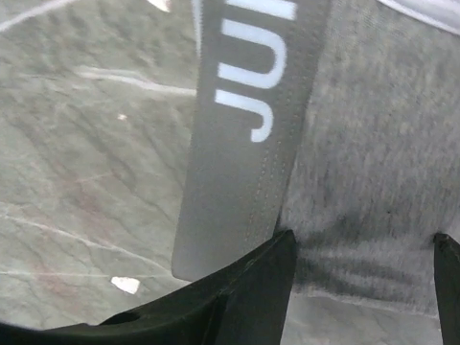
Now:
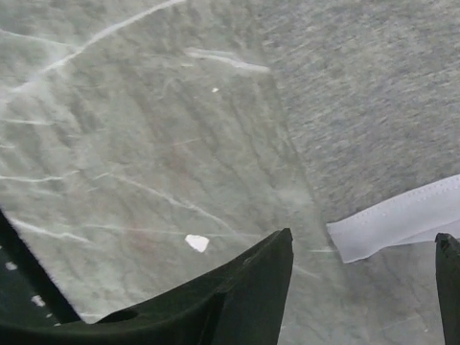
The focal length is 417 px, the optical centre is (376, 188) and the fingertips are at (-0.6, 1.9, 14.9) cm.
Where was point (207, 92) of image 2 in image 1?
[112, 119]
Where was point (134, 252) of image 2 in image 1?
[52, 297]
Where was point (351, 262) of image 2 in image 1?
[310, 296]
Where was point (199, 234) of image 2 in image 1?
[127, 276]
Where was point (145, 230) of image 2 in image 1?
[60, 274]
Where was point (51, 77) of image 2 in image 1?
out of view
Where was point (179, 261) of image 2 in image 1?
[108, 304]
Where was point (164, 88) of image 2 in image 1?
[55, 116]
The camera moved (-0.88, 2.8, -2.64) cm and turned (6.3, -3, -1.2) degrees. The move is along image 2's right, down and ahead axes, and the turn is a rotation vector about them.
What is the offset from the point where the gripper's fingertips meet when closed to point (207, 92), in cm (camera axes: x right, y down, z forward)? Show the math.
Match in image 1: (112, 119)
Lens distortion: small
Without the rotation = (112, 119) rotated by (-6.3, 3, 1.2) degrees = (146, 162)
Disparity in y = 162 - 92 = 70 px
Pixels from centre = 162 - 188 = -26 px
Depth = (focal length * move down - pixels from centre * move ahead) / disparity = (417 * 2.8 - (-26) * (-2.64)) / 70 = (1167.6 - 68.64) / 70 = 1098.96 / 70 = 15.7 cm
Right of the camera = (x - centre x) * depth / focal length = (207 - 376) * 15.7 / 417 = -6.4 cm
Down from the camera = (y - centre y) * depth / focal length = (92 - 188) * 15.7 / 417 = -3.6 cm
Offset = (right, down, depth) - fingertips = (-6.4, -3.6, 15.7) - (-0.6, 1.9, 14.9) = (-5.8, -5.5, 0.8) cm
Is that point where the fingertips would close? no
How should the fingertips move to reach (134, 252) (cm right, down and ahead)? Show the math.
Match in image 1: (52, 297)
Lens distortion: small
Without the rotation = (52, 297) rotated by (-6.3, 3, 1.2) degrees = (73, 336)
Disparity in y = 336 - 252 = 84 px
Pixels from centre = 336 - 188 = 148 px
Depth = (focal length * move down - pixels from centre * move ahead) / disparity = (417 * 2.8 - 148 * (-2.64)) / 84 = (1167.6 - (-390.72)) / 84 = 1558.32 / 84 = 18.6 cm
Right of the camera = (x - centre x) * depth / focal length = (134 - 376) * 18.6 / 417 = -10.8 cm
Down from the camera = (y - centre y) * depth / focal length = (252 - 188) * 18.6 / 417 = 2.9 cm
Offset = (right, down, depth) - fingertips = (-10.8, 2.9, 18.6) - (-0.6, 1.9, 14.9) = (-10.2, 1.0, 3.7) cm
Is that point where the fingertips would close? no
